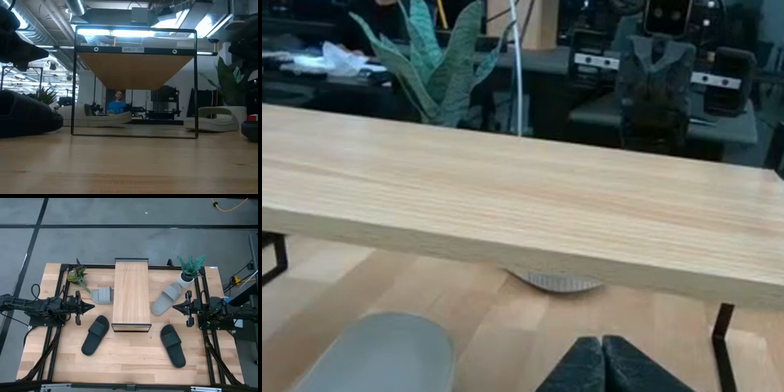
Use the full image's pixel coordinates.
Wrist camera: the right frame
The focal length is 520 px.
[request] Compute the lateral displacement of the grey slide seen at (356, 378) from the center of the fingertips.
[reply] 129 mm left
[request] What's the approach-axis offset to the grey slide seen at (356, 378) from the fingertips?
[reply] 173 mm
